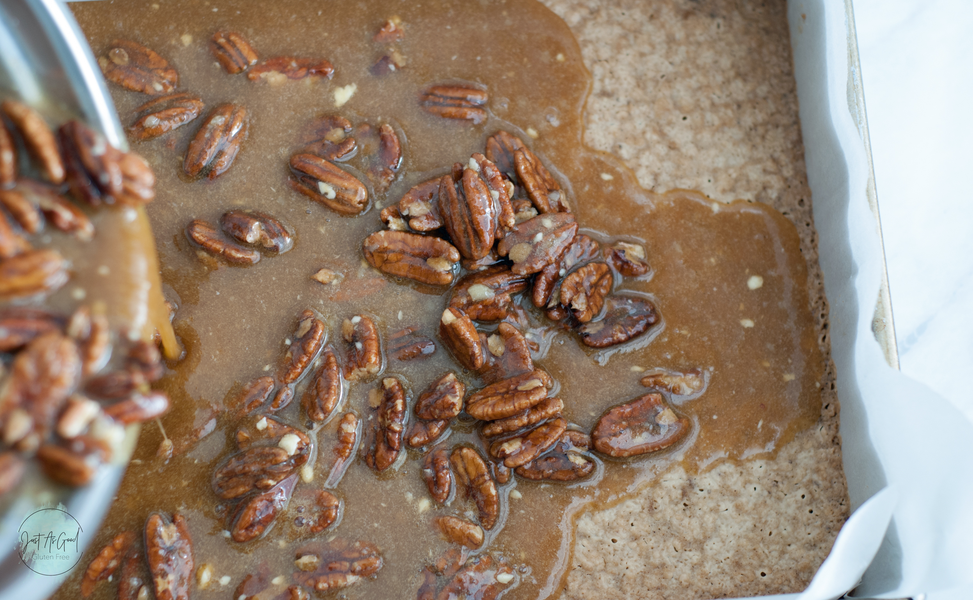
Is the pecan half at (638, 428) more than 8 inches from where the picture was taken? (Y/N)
Y
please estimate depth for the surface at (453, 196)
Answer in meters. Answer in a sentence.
From where the picture was taken, the surface at (453, 196) is about 0.282 meters away.
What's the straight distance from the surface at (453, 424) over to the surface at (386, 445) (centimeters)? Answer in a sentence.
The direct distance between the surface at (453, 424) and the surface at (386, 445) works out to 2.2 centimeters.
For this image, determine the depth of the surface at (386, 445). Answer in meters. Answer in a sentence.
The surface at (386, 445) lies at roughly 0.278 meters from the camera.
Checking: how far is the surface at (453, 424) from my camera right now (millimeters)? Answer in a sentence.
Along the camera's viewing axis, the surface at (453, 424) is 285 millimeters out.
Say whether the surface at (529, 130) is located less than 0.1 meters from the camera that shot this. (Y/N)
N
